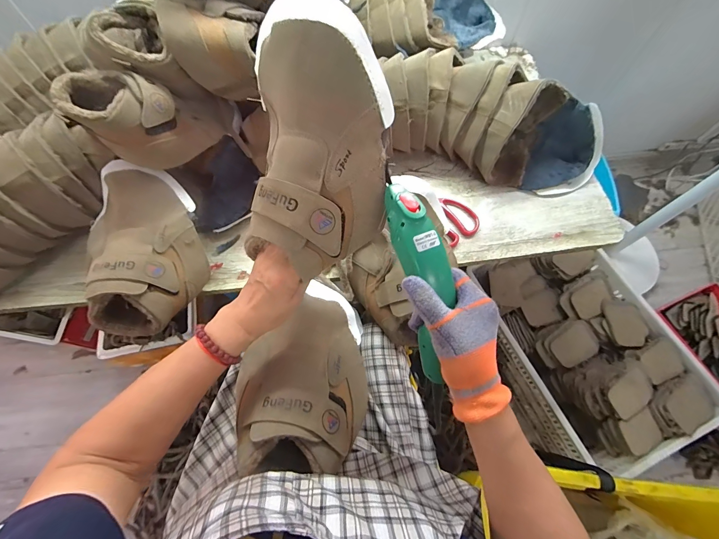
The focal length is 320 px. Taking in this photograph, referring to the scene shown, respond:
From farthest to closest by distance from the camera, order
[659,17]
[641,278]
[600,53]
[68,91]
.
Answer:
[641,278] > [600,53] > [659,17] > [68,91]

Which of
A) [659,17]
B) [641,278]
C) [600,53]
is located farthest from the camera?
[641,278]

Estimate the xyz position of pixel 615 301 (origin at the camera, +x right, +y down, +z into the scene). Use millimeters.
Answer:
(755, 94, 935)

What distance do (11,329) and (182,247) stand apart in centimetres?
85.8

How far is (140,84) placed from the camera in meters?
0.437

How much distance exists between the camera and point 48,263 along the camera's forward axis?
1.874 ft

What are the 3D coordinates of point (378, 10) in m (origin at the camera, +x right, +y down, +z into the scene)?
(0.036, -0.501, 0.612)

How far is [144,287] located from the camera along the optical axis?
447mm

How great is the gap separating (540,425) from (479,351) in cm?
83.4

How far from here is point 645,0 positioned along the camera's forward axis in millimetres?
866

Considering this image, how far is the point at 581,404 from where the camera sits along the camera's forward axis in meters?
0.823

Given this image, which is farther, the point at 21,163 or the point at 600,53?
the point at 600,53

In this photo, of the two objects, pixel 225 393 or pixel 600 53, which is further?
pixel 600 53

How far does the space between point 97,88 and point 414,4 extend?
1.818 feet

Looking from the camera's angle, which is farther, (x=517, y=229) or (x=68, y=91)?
(x=517, y=229)

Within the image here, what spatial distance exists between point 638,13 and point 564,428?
3.769 ft

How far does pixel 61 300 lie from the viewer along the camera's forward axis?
1.811ft

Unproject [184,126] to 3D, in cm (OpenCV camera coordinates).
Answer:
(-27.8, -22.7, 50.3)

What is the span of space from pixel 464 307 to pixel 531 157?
1.670 feet

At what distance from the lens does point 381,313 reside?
0.530m

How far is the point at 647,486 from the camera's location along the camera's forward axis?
1.824 ft

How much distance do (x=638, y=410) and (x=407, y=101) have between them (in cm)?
91.0

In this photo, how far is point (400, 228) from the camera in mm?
304
